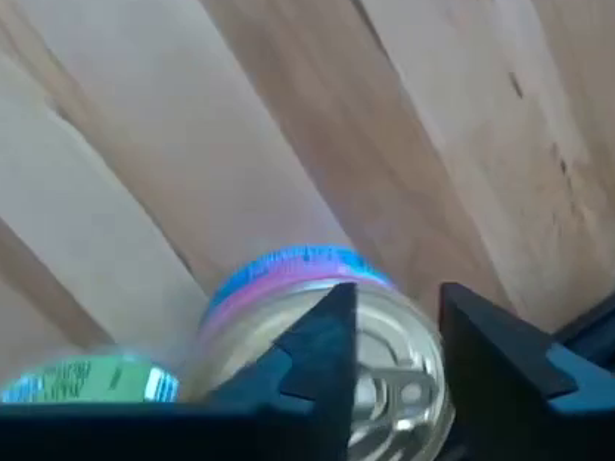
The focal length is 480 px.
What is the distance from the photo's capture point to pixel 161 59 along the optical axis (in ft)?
0.493

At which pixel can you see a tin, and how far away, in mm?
(388,383), 148 mm

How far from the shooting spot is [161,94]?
0.153m

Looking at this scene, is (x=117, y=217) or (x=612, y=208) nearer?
(x=117, y=217)

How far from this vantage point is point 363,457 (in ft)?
0.517

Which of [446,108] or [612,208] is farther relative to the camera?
[612,208]

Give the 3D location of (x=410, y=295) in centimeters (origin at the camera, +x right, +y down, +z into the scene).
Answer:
(4.1, 2.6, 18.8)

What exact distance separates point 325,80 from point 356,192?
40mm

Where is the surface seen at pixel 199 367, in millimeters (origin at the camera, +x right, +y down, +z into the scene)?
(-30, 38, 139)

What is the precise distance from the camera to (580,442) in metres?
0.049

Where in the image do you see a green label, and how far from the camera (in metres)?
(87, 383), 0.158 metres

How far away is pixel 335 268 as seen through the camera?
15.0cm

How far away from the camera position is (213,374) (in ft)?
0.450

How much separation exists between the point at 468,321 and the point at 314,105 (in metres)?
0.101

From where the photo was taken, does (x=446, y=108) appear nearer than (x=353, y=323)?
No

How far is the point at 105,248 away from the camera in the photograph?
165 mm

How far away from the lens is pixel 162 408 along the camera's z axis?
0.123 ft

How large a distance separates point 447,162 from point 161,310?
4.54 inches

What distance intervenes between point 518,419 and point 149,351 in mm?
144
